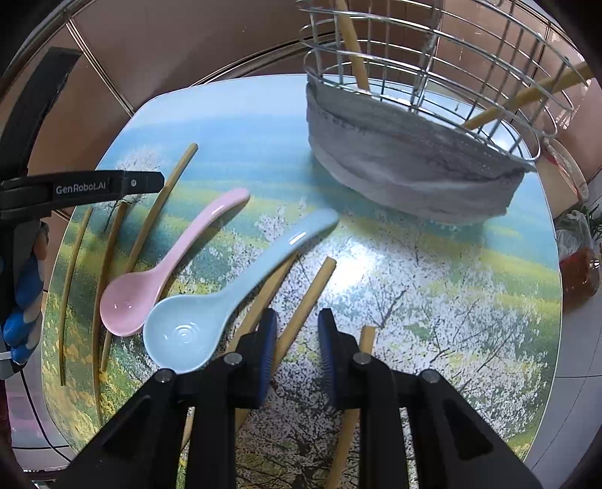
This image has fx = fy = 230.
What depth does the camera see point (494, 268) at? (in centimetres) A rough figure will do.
Roughly 12cm from the viewpoint.

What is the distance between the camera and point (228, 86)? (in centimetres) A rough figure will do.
The depth is 24cm.

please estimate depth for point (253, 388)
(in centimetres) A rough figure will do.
Around 7cm.

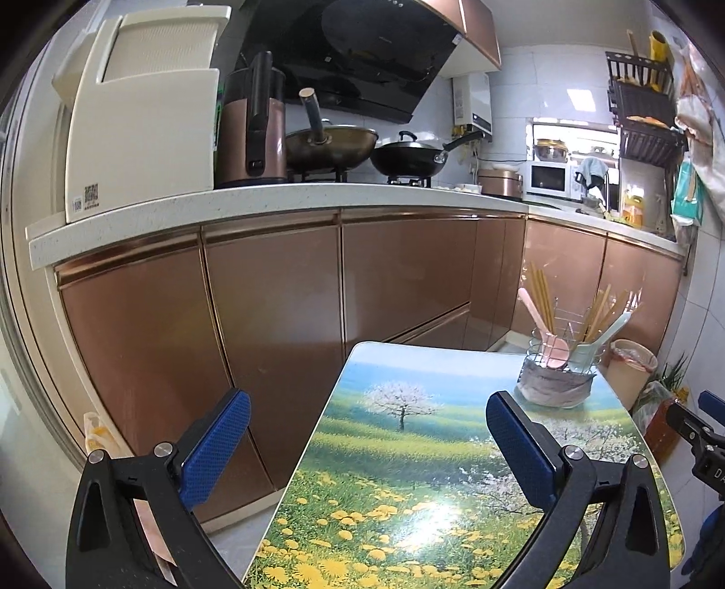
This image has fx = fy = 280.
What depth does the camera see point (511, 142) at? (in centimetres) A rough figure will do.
Roughly 156cm from the viewpoint.

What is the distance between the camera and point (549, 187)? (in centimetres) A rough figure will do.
The depth is 146cm.

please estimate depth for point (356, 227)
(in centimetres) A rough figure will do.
Around 55cm.

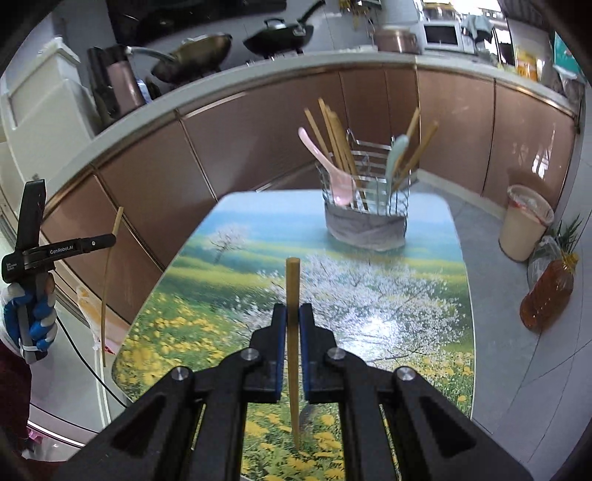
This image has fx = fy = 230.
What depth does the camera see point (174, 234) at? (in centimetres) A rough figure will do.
Roughly 62cm from the viewpoint.

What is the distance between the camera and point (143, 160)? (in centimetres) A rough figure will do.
The depth is 46cm.

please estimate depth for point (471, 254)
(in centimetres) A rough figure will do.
Around 80cm.

